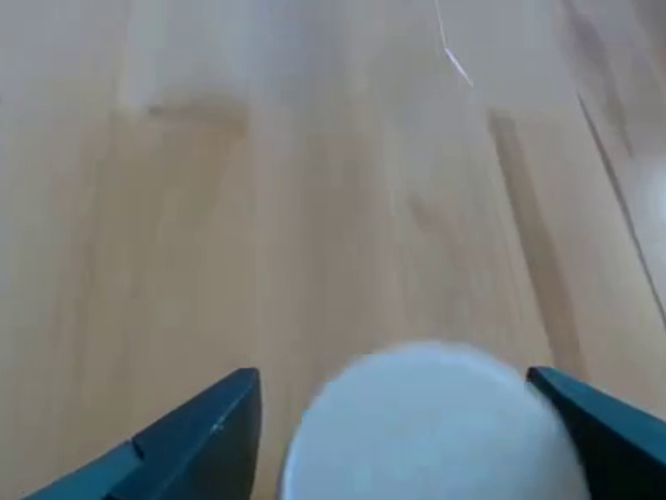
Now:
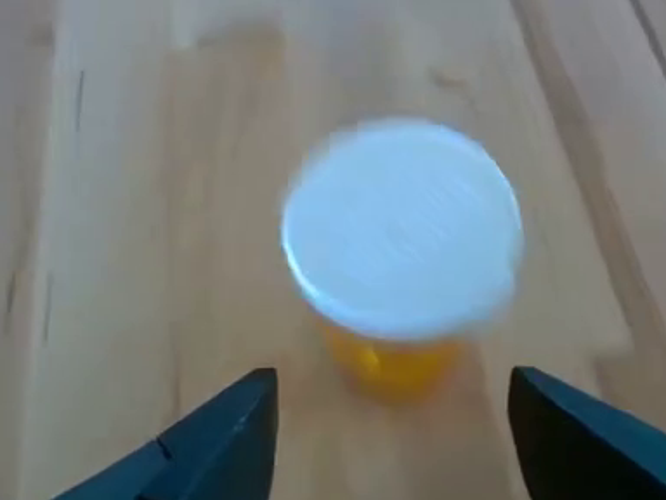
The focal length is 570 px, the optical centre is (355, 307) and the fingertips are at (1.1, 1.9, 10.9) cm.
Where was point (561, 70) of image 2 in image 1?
[538, 220]
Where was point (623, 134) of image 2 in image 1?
[594, 297]
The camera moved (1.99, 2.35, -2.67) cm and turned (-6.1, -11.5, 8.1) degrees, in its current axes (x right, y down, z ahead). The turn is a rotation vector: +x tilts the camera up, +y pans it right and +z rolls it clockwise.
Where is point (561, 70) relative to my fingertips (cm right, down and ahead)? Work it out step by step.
In image 1: (538, 220)
Lens distortion: small
Corrected for the turn = (538, 220) rotated by (6.1, 11.5, -8.1) degrees = (660, 109)
Shift in x = 660 - 561 = 99 px
Pixels from centre = 660 - 355 = 305 px
Depth = (focal length * move right - pixels from centre * move ahead) / shift = (570 * 1.99 - 305 * (-2.67)) / 99 = (1134.3 - (-814.35)) / 99 = 1948.65 / 99 = 19.7 cm
Right of the camera = (x - centre x) * depth / focal length = (561 - 355) * 19.7 / 570 = 7.1 cm
Down from the camera = (y - centre y) * depth / focal length = (70 - 307) * 19.7 / 570 = -8.2 cm
From the fingertips = (right, down, depth) - fingertips = (7.1, -8.2, 19.7) - (1.1, 1.9, 10.9) = (6.0, -10.1, 8.8) cm
Between the fingers? no
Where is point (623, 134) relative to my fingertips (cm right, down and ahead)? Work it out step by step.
In image 1: (594, 297)
Lens distortion: small
Corrected for the turn = (594, 297) rotated by (6.1, 11.5, -8.1) degrees = (738, 184)
Shift in x = 738 - 623 = 115 px
Pixels from centre = 738 - 355 = 383 px
Depth = (focal length * move right - pixels from centre * move ahead) / shift = (570 * 1.99 - 383 * (-2.67)) / 115 = (1134.3 - (-1022.61)) / 115 = 2156.91 / 115 = 18.8 cm
Right of the camera = (x - centre x) * depth / focal length = (623 - 355) * 18.8 / 570 = 8.8 cm
Down from the camera = (y - centre y) * depth / focal length = (134 - 307) * 18.8 / 570 = -5.7 cm
From the fingertips = (right, down, depth) - fingertips = (8.8, -5.7, 18.8) - (1.1, 1.9, 10.9) = (7.7, -7.6, 7.9) cm
Between the fingers? no
